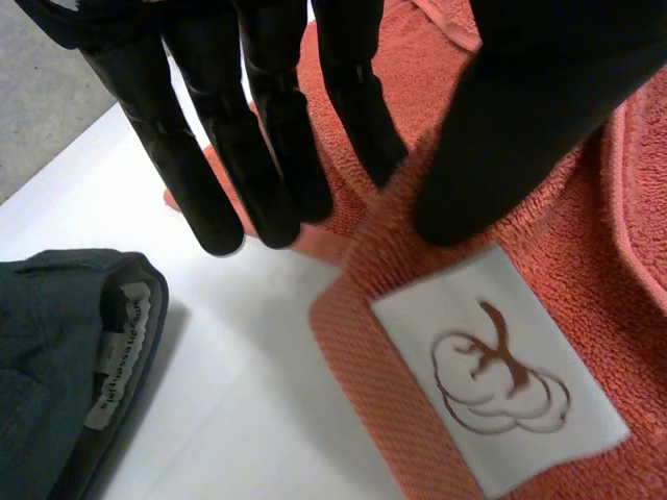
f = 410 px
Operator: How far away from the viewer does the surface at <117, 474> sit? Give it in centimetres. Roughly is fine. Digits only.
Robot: 17
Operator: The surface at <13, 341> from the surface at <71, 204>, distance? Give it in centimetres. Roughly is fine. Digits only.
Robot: 28
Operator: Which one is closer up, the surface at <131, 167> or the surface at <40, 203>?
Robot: surface at <131, 167>
